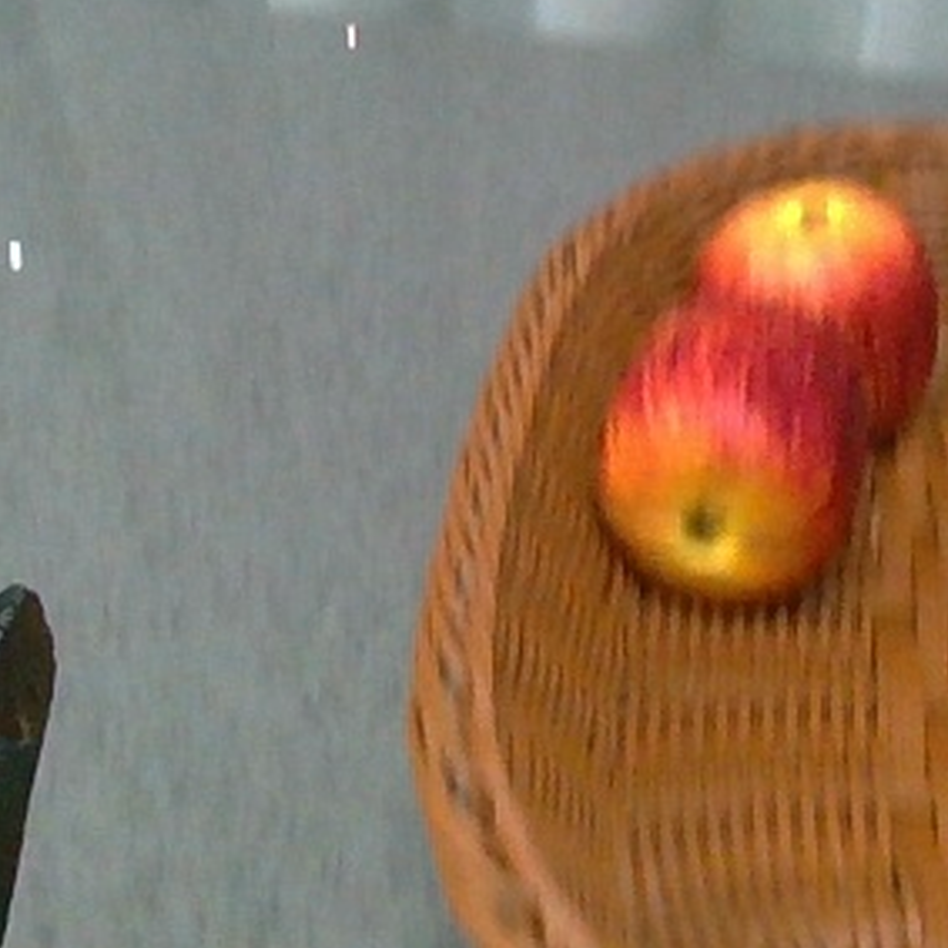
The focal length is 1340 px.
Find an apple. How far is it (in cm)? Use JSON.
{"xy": [731, 423], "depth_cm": 30.2}
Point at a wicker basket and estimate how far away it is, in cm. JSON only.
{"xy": [839, 845], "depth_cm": 28.0}
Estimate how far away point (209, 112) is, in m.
0.606
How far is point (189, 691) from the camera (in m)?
0.337
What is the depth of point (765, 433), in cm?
30.1
